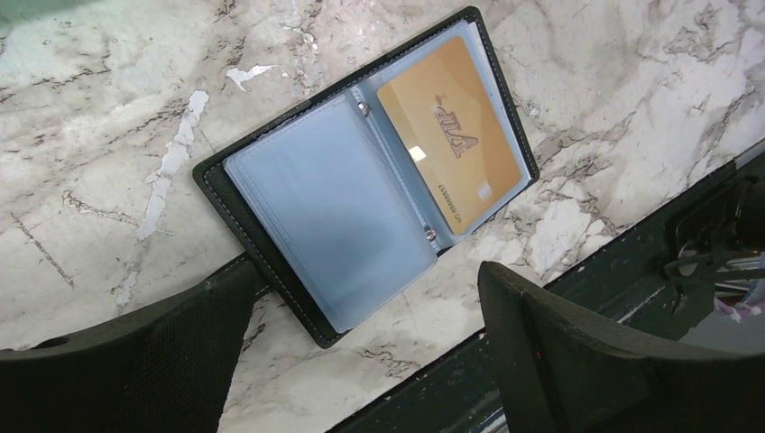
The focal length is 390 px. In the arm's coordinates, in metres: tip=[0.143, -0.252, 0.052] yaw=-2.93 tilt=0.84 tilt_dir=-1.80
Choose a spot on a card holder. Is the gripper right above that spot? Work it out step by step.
Card holder: at (314, 188)
Spot straight below the gripper: (337, 252)
Offset right in the image ≈ -0.010 m
Offset up in the image ≈ 0.030 m
Image right, in the arm's axes = (cos(yaw), sin(yaw)) = (cos(-2.93), sin(-2.93)) = (-0.978, -0.210)
Image up, in the arm's axes = (-sin(yaw), cos(yaw)) = (0.210, -0.978)
Move = offset right × image right + offset up × image up = -0.010 × (-0.978, -0.210) + 0.030 × (0.210, -0.978) = (0.016, -0.027) m
Goal = tip + move = (0.143, -0.252) + (0.016, -0.027) = (0.159, -0.279) m
Length of the move = √(0.016² + (-0.027)²) = 0.031 m
Lined up (within 0.02 m)? 0.031 ≥ 0.02, so no
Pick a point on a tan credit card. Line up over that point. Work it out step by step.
Tan credit card: at (434, 98)
Spot straight below the gripper: (337, 252)
Offset right in the image ≈ 0.048 m
Offset up in the image ≈ 0.071 m
Image right, in the arm's axes = (cos(yaw), sin(yaw)) = (cos(-2.93), sin(-2.93)) = (-0.978, -0.210)
Image up, in the arm's axes = (-sin(yaw), cos(yaw)) = (0.210, -0.978)
Move = offset right × image right + offset up × image up = 0.048 × (-0.978, -0.210) + 0.071 × (0.210, -0.978) = (-0.032, -0.080) m
Goal = tip + move = (0.143, -0.252) + (-0.032, -0.080) = (0.111, -0.332) m
Length of the move = √((-0.032)² + (-0.080)²) = 0.086 m
Already lined up (within 0.02 m)? 0.086 ≥ 0.02, so no
